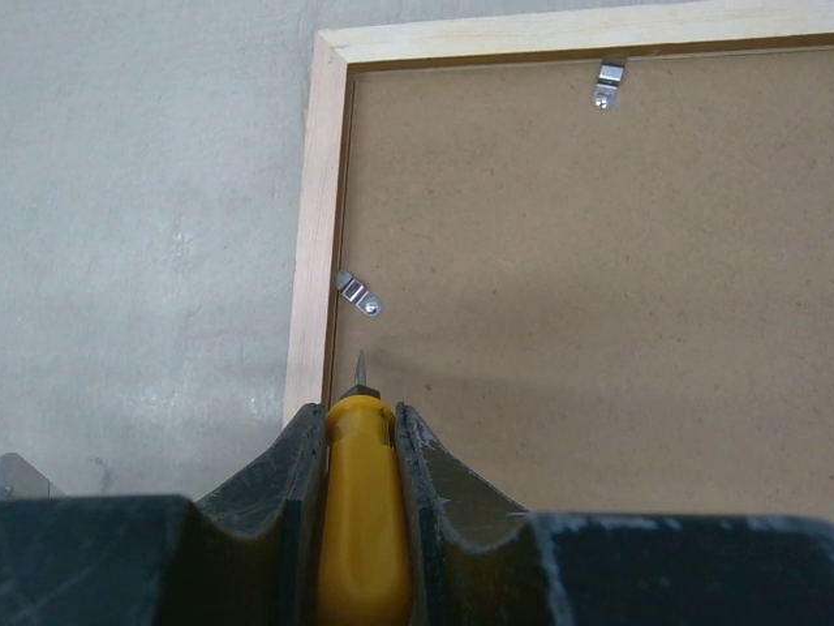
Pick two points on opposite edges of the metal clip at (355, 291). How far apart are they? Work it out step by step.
Actual span ≈ 2.1 cm
Edge pixels: (337, 278), (380, 310)
Apparent span = sqrt((380 - 337)^2 + (310 - 278)^2) = 54 px
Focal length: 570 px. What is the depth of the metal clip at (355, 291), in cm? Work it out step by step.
Distance = focal length * actual span / apparent span = 570 * 2.1 / 54 = 22.2 cm
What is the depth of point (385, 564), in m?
0.091
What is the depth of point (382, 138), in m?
0.223
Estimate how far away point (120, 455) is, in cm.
24.9
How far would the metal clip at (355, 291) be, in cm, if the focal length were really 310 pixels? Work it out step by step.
Distance = focal length * actual span / apparent span = 310 * 2.1 / 54 = 12.1 cm
